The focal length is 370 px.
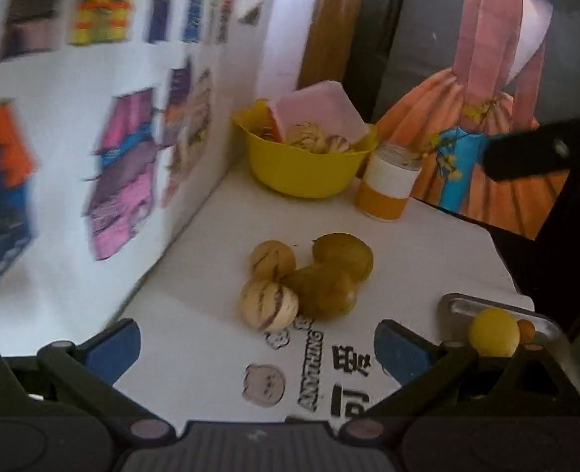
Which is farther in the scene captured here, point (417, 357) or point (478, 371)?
point (417, 357)

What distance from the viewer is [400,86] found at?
2.527 ft

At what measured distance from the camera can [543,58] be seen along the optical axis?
0.662 metres

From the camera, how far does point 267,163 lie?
49.5cm

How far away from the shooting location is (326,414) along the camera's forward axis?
0.256 m

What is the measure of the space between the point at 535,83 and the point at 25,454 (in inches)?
39.91

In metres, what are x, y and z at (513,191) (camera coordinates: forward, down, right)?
(0.849, -0.117, 0.603)

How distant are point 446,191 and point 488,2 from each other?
49.4cm

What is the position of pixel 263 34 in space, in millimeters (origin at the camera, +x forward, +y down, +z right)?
(527, -324, -37)

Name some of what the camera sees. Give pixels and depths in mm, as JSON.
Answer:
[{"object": "yellow bowl", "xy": [303, 172], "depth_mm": 483}, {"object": "metal tray", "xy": [457, 303], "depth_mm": 405}, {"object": "orange-and-white jar", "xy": [388, 187], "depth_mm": 520}, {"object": "picture-covered wall", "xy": [80, 128], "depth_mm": 157}, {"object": "table", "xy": [427, 251], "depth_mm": 511}]

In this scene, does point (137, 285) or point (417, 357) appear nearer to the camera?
point (417, 357)

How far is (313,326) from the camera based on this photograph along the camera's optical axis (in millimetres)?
335

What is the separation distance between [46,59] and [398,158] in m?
0.474

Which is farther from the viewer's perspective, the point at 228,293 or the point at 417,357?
the point at 228,293

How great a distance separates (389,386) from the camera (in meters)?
0.293

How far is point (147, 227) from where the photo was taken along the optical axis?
267 millimetres

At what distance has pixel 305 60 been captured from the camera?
0.575 m

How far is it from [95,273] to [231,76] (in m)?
0.320
